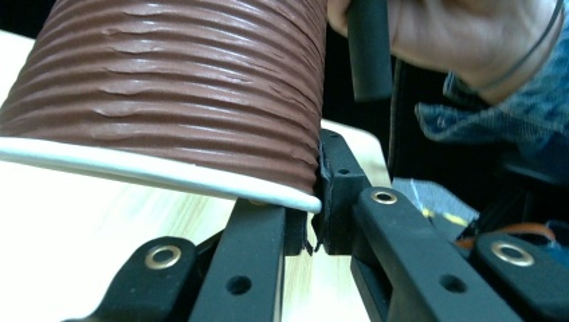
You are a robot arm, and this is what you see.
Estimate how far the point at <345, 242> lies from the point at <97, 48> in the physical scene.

3.1 inches

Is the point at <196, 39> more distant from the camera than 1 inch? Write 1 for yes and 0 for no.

1

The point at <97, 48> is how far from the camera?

2.3 inches

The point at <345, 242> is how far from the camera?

3.4 inches

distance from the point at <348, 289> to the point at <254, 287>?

6.8 inches

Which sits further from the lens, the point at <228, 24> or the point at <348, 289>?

the point at <348, 289>

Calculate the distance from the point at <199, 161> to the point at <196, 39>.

1.1 inches

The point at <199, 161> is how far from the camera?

2.4 inches

